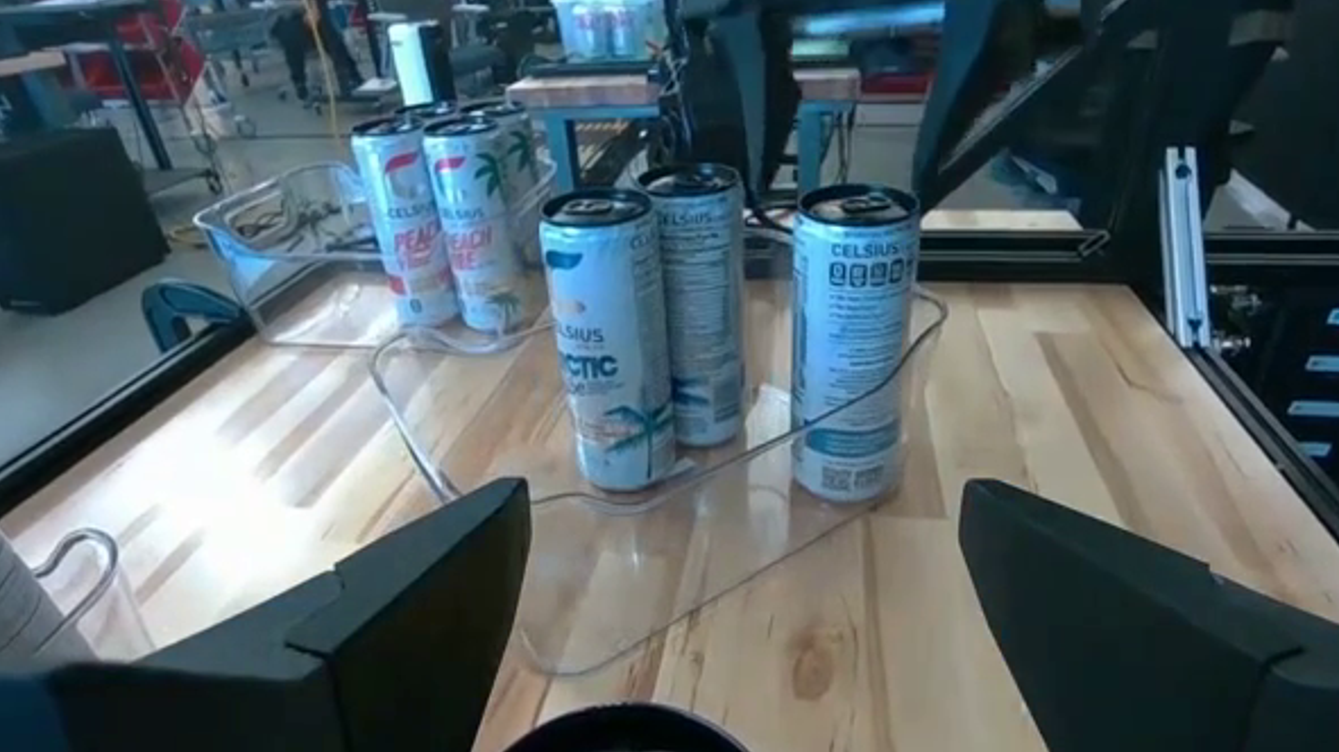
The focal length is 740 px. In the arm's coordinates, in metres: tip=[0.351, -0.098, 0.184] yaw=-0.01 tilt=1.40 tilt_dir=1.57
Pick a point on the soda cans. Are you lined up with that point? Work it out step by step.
Soda cans: at (640, 336)
Spot straight below the gripper: below the image
Offset right in the image ≈ -0.041 m
Offset up in the image ≈ 0.249 m
Image right, in the arm's axes = (cos(yaw), sin(yaw)) = (cos(-0.01), sin(-0.01)) = (1.000, -0.010)
Image up, in the arm's axes = (-sin(yaw), cos(yaw)) = (0.010, 1.000)
Move = offset right · image right + offset up · image up = -0.041 · (1.000, -0.010) + 0.249 · (0.010, 1.000) = (-0.039, 0.249) m
Target = tip + move = (0.351, -0.098) + (-0.039, 0.249) = (0.312, 0.151) m
Distance to move = √((-0.039)² + 0.249²) = 0.252 m
Lined up (within 0.02 m)? 0.252 ≥ 0.02, so no
